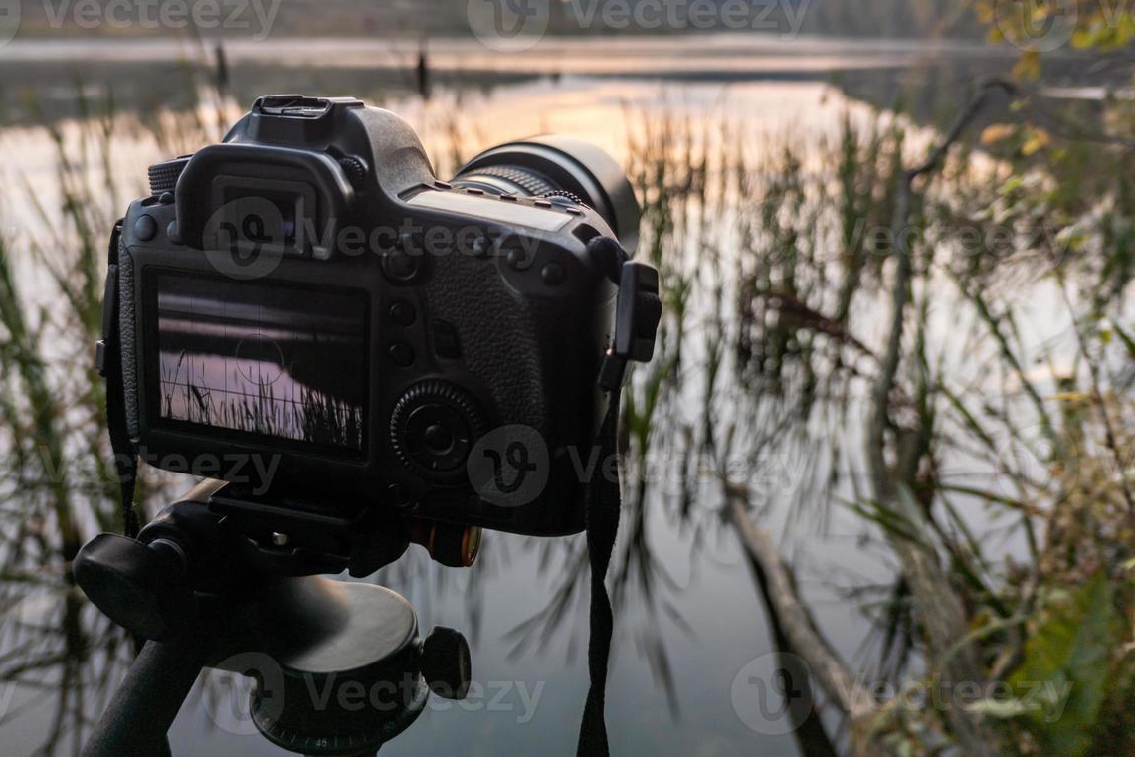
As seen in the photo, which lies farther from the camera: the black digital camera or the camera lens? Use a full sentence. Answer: Of the black digital camera and the camera lens, the more remote from the camera is the camera lens.
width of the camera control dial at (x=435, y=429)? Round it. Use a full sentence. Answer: The camera control dial at (x=435, y=429) is roughly 0.03 m across.
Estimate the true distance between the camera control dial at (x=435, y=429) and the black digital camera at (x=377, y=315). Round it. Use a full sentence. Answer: Taking depth into account, the camera control dial at (x=435, y=429) and the black digital camera at (x=377, y=315) are 0.04 m apart.
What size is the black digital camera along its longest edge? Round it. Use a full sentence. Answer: The span of the black digital camera along its longest direction is 0.16 m.
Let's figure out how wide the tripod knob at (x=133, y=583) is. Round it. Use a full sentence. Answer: To grasp the tripod knob at (x=133, y=583), the gripper must open about 0.03 m.
